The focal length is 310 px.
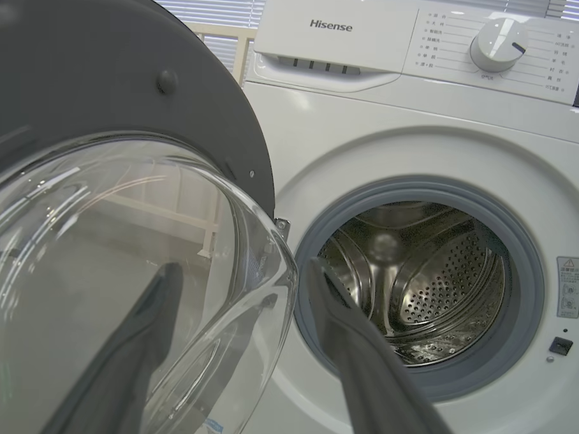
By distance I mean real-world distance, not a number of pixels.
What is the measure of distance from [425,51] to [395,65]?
0.037 metres

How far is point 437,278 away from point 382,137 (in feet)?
1.459

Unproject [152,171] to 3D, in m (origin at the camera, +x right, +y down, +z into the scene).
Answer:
(-0.084, -0.028, 0.185)

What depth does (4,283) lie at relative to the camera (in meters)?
0.125

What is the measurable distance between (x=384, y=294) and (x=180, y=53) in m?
0.696

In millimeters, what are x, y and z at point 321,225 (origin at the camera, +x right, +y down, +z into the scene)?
(42, 12, 440)

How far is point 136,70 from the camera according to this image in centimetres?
15.6

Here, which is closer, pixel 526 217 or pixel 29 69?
pixel 29 69

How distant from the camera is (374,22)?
15.74 inches

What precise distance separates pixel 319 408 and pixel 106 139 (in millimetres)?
499

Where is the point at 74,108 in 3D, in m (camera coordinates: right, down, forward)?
(-0.098, -0.050, 0.131)

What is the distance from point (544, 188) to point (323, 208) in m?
0.252

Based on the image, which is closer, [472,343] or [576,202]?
[576,202]

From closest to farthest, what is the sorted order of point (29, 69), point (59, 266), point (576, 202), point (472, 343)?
1. point (29, 69)
2. point (59, 266)
3. point (576, 202)
4. point (472, 343)

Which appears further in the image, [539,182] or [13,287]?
[539,182]

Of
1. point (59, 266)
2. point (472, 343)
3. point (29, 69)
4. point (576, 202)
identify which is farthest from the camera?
point (472, 343)

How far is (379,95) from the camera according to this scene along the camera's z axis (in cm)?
40.2

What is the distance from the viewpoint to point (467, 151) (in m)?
0.392

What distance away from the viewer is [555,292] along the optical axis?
1.339 feet

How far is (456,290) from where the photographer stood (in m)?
0.720

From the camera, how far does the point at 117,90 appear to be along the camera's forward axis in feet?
0.488

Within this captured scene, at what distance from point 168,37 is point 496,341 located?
0.509 m

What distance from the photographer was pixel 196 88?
20.1cm
